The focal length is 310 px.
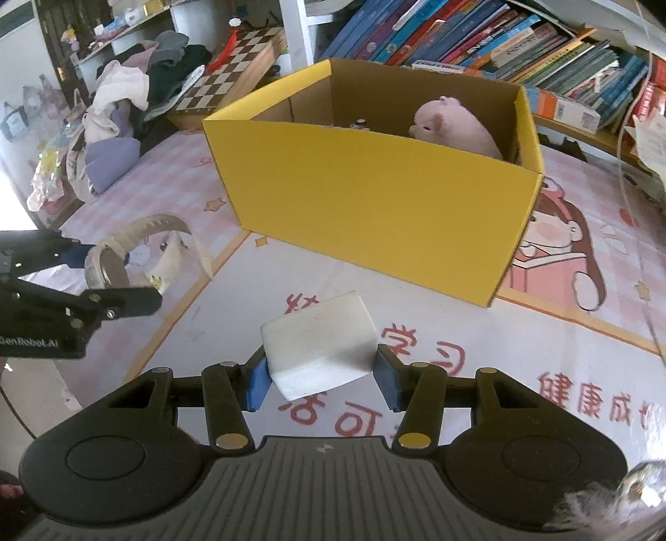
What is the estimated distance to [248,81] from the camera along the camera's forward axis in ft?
1.584

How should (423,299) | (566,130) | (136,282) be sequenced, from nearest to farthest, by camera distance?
(136,282)
(423,299)
(566,130)

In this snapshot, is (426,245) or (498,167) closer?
(498,167)

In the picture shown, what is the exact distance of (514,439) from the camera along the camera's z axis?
0.050 meters

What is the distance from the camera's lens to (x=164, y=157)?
1.494ft

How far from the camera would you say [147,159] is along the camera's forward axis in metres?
0.468

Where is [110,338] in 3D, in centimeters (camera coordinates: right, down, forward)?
(-19.0, 5.6, 23.0)

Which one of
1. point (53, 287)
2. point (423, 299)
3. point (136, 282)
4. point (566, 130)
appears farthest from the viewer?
point (566, 130)

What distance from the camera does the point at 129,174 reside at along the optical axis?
441mm

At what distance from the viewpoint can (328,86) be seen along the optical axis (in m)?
0.337

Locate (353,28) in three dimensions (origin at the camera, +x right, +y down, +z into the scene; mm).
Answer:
(61, -479, 455)

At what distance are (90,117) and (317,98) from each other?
49.6 centimetres

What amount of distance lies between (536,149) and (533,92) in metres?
0.364

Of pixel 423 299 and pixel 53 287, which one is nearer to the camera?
pixel 423 299

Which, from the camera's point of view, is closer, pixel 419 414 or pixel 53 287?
pixel 419 414

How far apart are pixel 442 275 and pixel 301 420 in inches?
5.35

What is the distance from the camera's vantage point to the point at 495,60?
1.245 ft

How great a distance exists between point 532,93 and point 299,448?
1.794 ft

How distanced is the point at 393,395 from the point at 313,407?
101 mm

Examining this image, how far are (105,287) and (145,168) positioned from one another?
373 millimetres

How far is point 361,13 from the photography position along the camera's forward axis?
1.395ft

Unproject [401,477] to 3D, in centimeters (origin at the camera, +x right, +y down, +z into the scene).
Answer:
(1.4, 3.6, 4.6)

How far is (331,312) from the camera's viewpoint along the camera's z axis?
0.423 ft
